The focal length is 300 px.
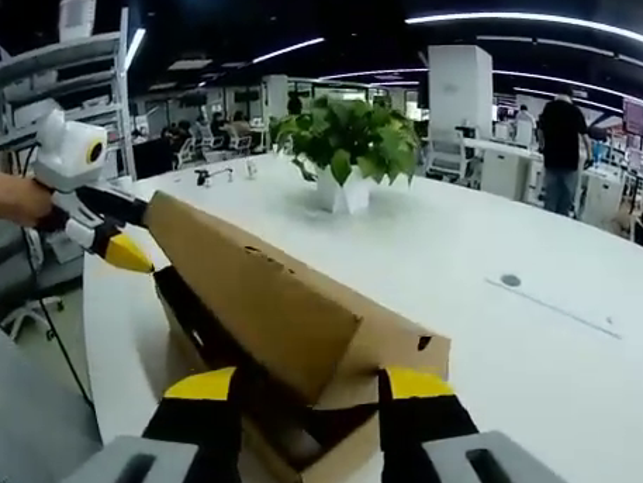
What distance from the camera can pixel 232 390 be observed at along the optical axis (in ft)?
0.287

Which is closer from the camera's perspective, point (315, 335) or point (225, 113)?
point (315, 335)

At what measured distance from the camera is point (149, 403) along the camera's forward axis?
0.239m

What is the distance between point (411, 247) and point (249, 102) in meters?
6.520

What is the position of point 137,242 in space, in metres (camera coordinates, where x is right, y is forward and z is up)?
(-0.441, 0.613, -0.003)

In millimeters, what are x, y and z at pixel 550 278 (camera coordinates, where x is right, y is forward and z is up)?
(435, 434, -68)

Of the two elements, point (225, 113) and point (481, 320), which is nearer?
point (481, 320)

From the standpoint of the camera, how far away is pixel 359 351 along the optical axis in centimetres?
9.8

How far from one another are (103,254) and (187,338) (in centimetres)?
10.8

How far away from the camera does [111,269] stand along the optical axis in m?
0.496

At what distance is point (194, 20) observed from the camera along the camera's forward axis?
3.156 metres

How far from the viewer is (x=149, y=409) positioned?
0.232 m

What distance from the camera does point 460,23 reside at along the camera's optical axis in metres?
3.429

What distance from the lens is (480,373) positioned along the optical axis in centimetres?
27.4

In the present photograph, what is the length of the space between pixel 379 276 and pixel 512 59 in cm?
668.8

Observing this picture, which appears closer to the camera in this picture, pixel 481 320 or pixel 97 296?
pixel 481 320

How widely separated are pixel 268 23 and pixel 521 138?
15.418 feet

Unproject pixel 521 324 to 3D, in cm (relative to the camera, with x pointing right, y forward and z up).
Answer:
(28.4, 33.8, -11.6)

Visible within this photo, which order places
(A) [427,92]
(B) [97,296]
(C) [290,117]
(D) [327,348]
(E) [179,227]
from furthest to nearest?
1. (A) [427,92]
2. (C) [290,117]
3. (B) [97,296]
4. (E) [179,227]
5. (D) [327,348]

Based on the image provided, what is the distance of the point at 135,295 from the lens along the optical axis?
16.59 inches

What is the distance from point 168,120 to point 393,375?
697.1cm

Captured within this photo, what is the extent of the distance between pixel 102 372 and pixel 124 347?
52 millimetres

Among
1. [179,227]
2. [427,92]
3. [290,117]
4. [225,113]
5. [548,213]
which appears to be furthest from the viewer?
[225,113]
